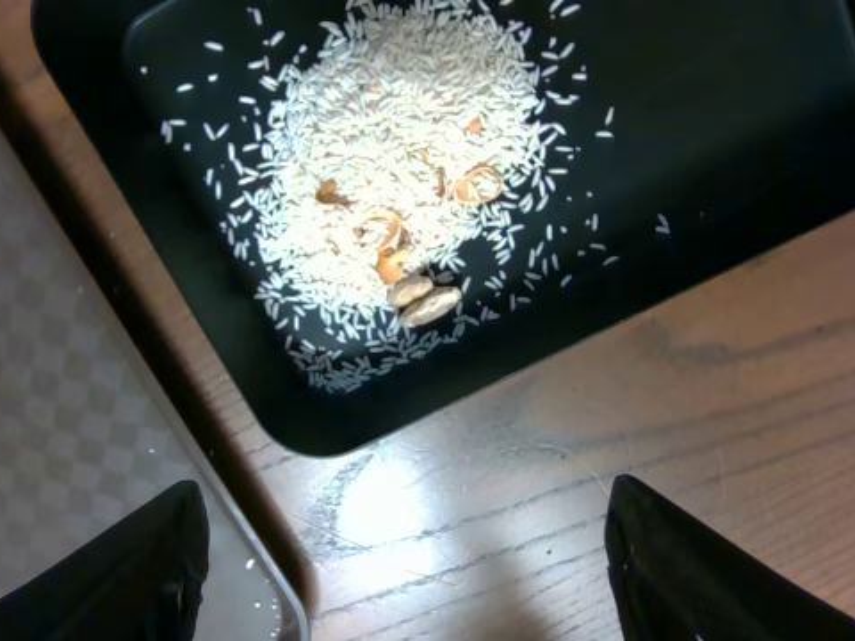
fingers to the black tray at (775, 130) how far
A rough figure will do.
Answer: 22 centimeters.
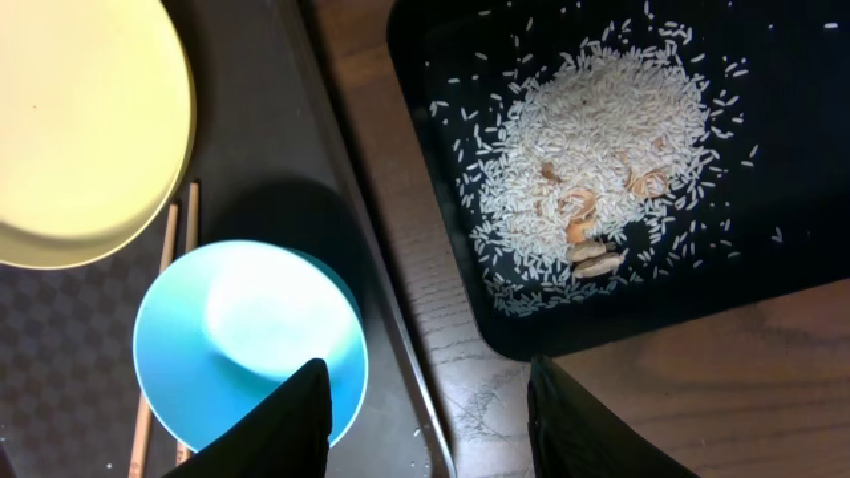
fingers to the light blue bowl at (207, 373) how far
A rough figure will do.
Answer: 20 centimeters.
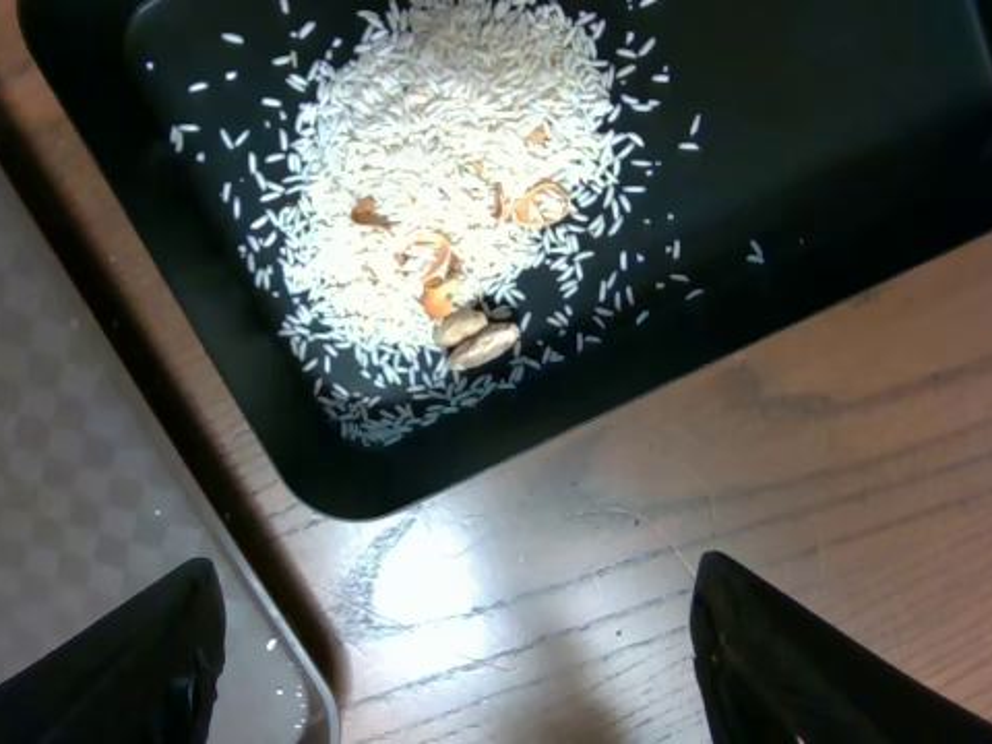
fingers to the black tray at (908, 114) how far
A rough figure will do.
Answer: 23 centimeters.
